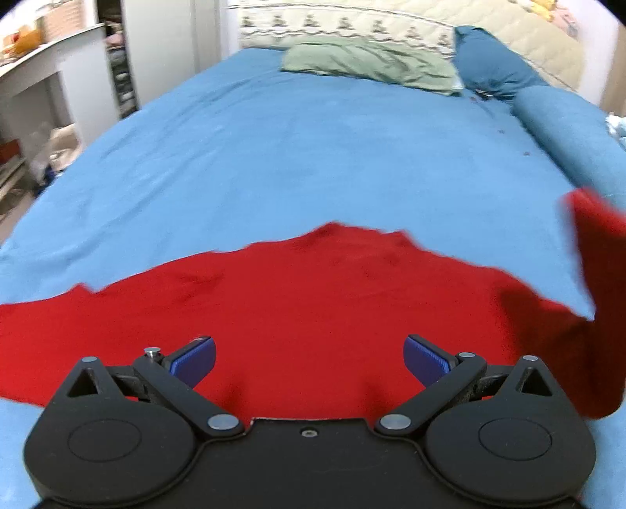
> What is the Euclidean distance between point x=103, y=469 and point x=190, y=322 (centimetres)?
About 20.8cm.
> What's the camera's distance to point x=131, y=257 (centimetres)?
About 28.2cm.
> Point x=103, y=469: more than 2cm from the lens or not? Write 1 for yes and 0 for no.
1
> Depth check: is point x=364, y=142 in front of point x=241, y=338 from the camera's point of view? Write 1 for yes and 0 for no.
0
